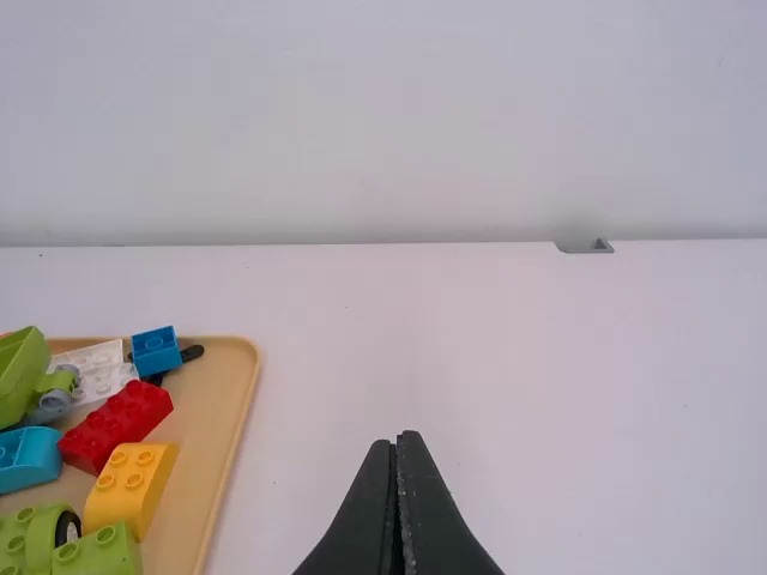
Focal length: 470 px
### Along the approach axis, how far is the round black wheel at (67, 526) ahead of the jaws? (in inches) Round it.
4in more.

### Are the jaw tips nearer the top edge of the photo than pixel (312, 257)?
No.

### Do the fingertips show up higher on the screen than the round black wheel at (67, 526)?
Yes.

